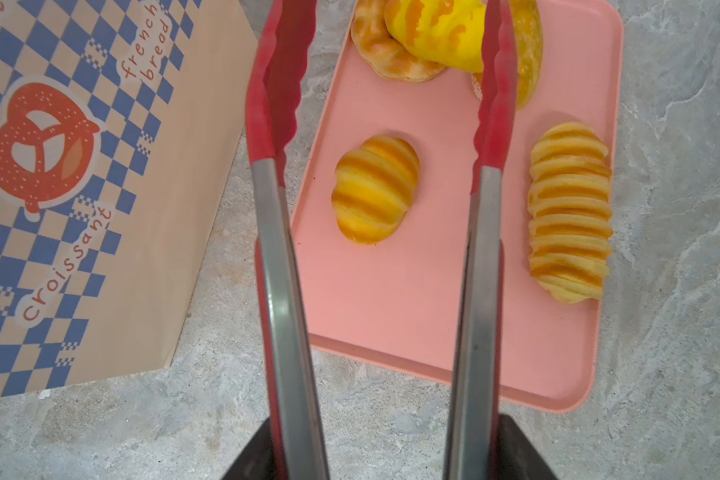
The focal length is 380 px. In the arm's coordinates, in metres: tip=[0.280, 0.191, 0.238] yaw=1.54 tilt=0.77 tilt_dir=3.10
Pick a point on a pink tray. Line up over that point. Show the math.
Pink tray: at (381, 294)
Where the gripper would land: (377, 377)
Error right in the picture: about 0.002 m
Error up in the picture: about 0.061 m
Picture right, in the arm's axes = (cos(yaw), sin(yaw)) = (cos(1.54), sin(1.54)) = (0.031, 1.000)
Picture up, in the arm's axes = (-sin(yaw), cos(yaw)) = (-1.000, 0.031)
Move = error right * picture right + error up * picture up = 0.002 * (0.031, 1.000) + 0.061 * (-1.000, 0.031) = (-0.061, 0.004) m
New position = tip + move = (0.280, 0.191) + (-0.061, 0.004) = (0.219, 0.195) m
Length of the move = sqrt((-0.061)^2 + 0.004^2) = 0.061 m
Already lined up (within 0.02 m)? 0.061 >= 0.02, so no
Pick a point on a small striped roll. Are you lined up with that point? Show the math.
Small striped roll: at (378, 171)
Where the gripper would land: (377, 377)
Error right in the picture: about -0.001 m
Error up in the picture: about 0.144 m
Picture right, in the arm's axes = (cos(yaw), sin(yaw)) = (cos(1.54), sin(1.54)) = (0.031, 1.000)
Picture up, in the arm's axes = (-sin(yaw), cos(yaw)) = (-1.000, 0.031)
Move = error right * picture right + error up * picture up = -0.001 * (0.031, 1.000) + 0.144 * (-1.000, 0.031) = (-0.144, 0.003) m
New position = tip + move = (0.280, 0.191) + (-0.144, 0.003) = (0.136, 0.194) m
Length of the move = sqrt((-0.144)^2 + 0.003^2) = 0.144 m
Lined up (within 0.02 m)? 0.144 >= 0.02, so no
